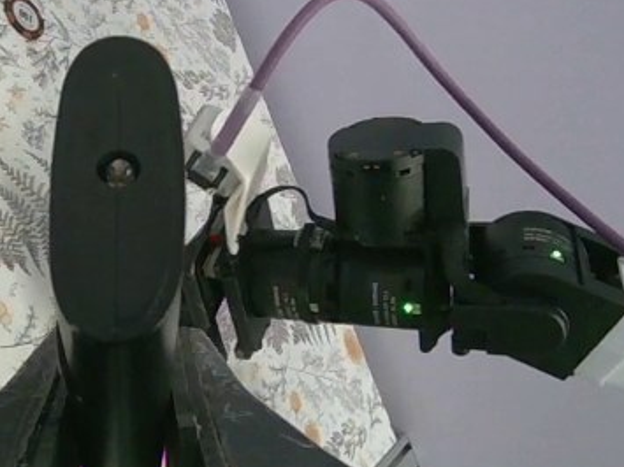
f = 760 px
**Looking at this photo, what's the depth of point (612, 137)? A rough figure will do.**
83 cm

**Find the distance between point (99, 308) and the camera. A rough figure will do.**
8 cm

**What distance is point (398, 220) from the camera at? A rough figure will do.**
42 cm

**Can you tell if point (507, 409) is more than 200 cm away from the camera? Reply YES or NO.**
NO

